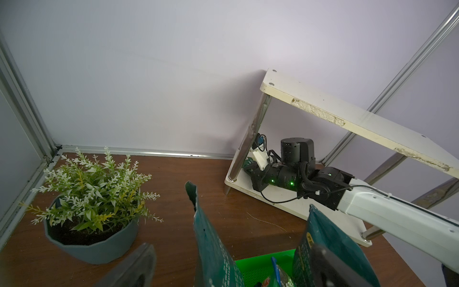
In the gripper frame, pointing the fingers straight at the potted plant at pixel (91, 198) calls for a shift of 7.9 inches left and 2.8 inches down.
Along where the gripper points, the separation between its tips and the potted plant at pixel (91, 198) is 4.7 inches.
